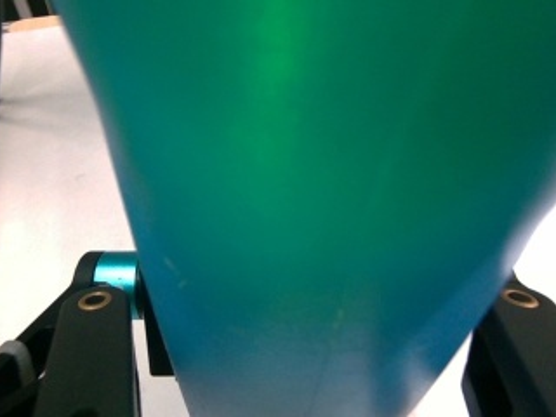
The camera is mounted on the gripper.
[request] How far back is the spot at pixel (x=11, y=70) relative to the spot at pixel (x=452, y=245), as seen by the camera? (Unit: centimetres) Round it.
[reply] Around 31cm
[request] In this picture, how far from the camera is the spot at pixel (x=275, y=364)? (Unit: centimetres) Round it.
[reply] Around 6cm
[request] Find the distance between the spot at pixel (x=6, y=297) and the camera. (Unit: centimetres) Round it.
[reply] Around 20cm
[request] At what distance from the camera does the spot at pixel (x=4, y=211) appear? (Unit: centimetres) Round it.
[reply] Around 24cm
